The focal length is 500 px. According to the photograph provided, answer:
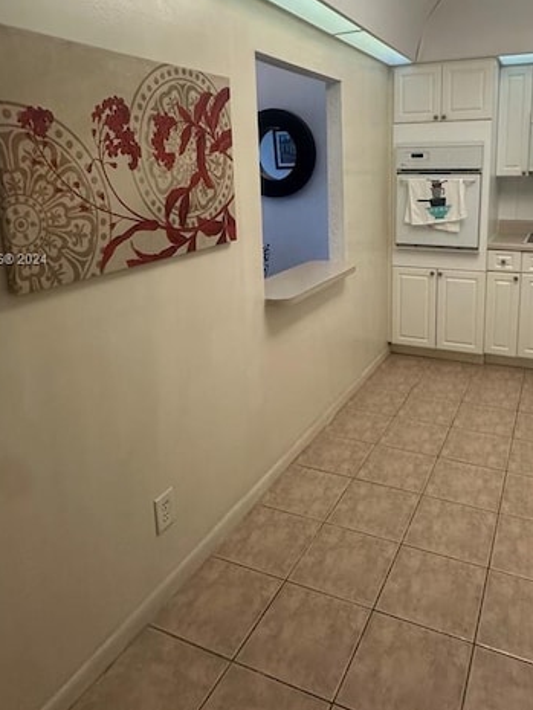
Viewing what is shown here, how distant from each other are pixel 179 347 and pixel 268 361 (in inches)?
24.6

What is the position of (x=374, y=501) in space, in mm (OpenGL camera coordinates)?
(509, -623, -2354)

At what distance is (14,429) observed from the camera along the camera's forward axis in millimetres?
1378

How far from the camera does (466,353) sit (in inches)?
141

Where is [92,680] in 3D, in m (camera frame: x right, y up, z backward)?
(-0.48, -0.91, -1.77)

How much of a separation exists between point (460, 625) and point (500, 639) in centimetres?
12

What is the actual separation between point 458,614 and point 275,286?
1.48 m

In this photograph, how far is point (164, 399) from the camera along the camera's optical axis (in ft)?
5.94

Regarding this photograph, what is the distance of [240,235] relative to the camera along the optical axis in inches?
78.7

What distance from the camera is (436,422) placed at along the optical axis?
2.92 metres

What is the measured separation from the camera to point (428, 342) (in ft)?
11.9

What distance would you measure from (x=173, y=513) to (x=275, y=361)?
785 millimetres

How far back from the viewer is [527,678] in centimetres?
157

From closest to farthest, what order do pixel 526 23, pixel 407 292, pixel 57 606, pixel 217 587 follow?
pixel 57 606 < pixel 217 587 < pixel 526 23 < pixel 407 292

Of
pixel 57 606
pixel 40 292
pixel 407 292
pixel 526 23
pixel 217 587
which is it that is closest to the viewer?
pixel 40 292

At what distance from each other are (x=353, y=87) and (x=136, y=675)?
279 cm

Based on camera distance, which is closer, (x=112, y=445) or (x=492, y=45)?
(x=112, y=445)

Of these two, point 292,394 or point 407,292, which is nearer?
point 292,394

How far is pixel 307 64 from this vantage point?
2201 millimetres

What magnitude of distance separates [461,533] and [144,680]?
1.22m

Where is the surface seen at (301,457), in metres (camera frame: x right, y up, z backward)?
(0.21, -0.49, -2.74)

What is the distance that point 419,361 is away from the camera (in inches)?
147
